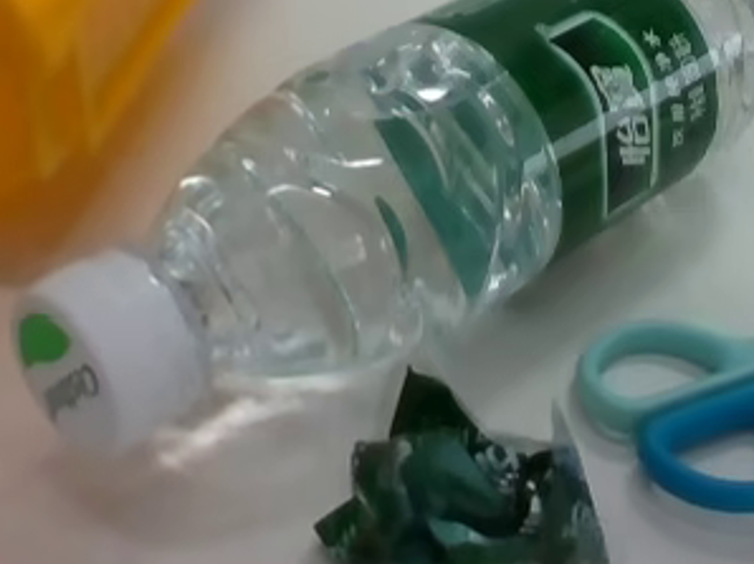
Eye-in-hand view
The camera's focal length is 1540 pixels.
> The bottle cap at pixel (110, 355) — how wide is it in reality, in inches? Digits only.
1.2
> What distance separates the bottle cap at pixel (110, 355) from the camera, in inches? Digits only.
9.8
